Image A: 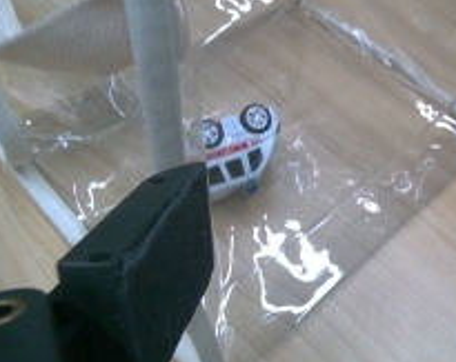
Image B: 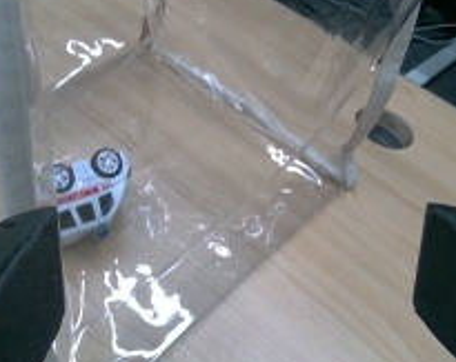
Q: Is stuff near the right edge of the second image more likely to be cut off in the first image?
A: Yes
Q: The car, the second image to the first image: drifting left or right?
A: Right
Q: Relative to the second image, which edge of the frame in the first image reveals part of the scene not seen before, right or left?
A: Left
